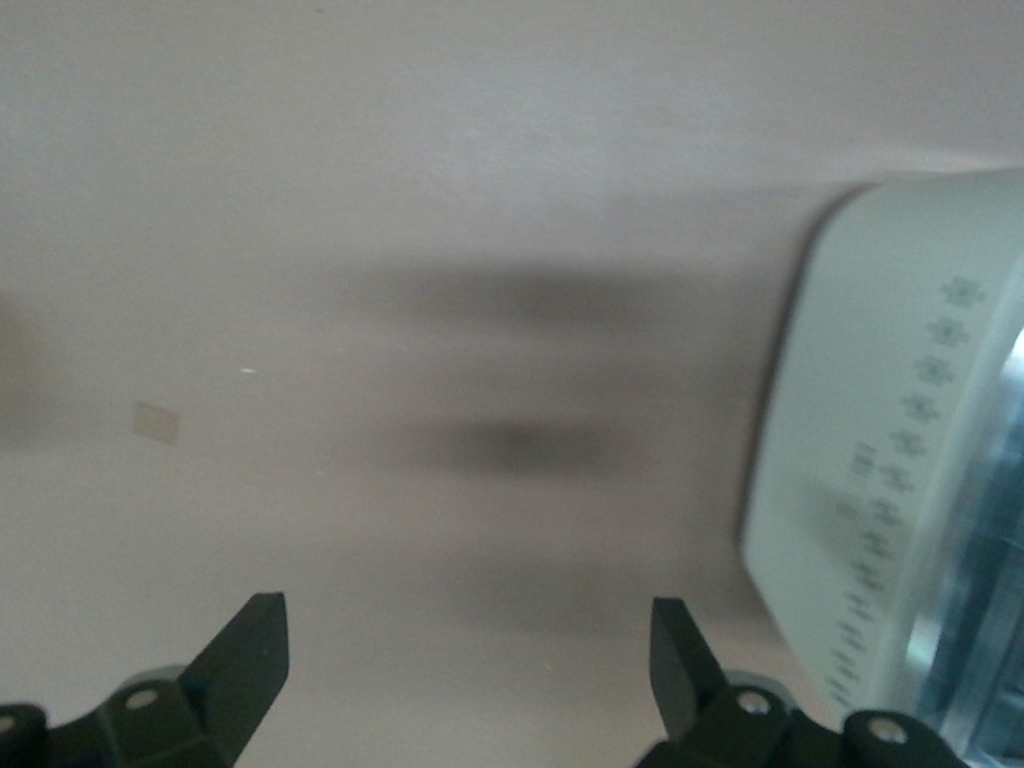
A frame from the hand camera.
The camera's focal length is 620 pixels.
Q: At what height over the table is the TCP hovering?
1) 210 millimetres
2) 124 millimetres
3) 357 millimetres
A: 1
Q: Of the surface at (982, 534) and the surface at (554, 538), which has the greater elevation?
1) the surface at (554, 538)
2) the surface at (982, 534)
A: 2
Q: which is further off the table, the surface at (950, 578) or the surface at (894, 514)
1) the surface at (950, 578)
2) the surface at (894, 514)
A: 1
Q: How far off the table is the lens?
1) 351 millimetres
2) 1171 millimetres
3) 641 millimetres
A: 1
